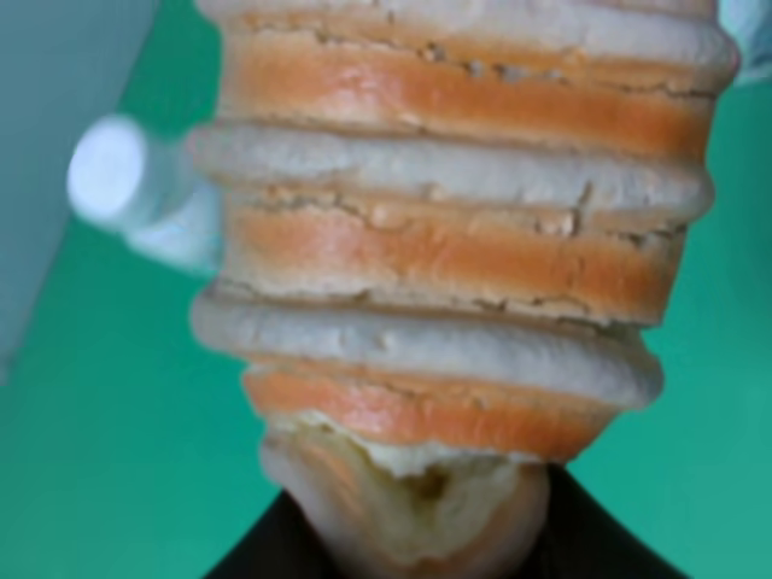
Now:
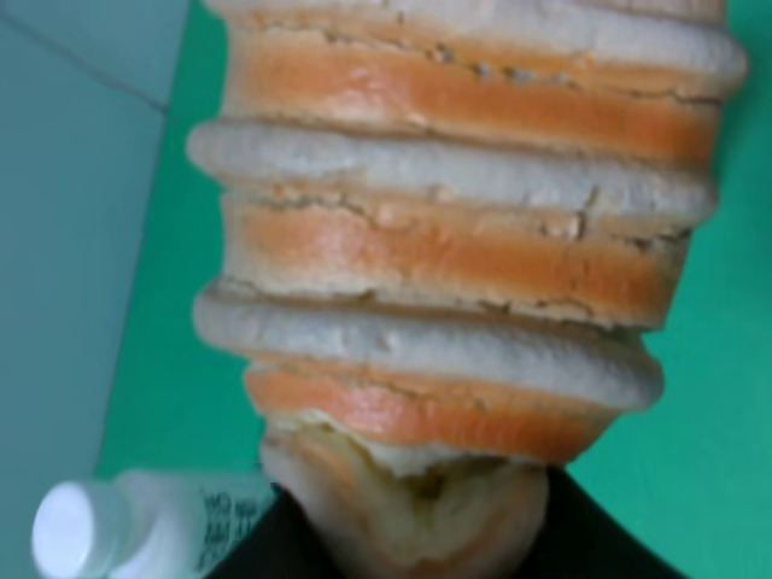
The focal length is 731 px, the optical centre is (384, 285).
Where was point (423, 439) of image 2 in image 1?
moved
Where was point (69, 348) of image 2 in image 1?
[89, 39]
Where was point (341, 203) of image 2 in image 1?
moved
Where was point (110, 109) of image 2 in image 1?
out of view
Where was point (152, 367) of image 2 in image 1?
[174, 84]
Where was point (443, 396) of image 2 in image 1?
moved
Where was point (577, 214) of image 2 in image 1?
moved
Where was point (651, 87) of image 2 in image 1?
moved
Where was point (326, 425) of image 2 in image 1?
moved
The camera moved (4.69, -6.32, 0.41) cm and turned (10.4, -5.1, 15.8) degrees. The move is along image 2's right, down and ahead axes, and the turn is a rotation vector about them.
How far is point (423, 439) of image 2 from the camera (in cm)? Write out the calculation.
In image 1: it moved, so can't triangulate
Estimated depth ≈ 7.5 cm
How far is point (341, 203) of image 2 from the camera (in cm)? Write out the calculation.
In image 1: it moved, so can't triangulate
Estimated depth ≈ 7.2 cm
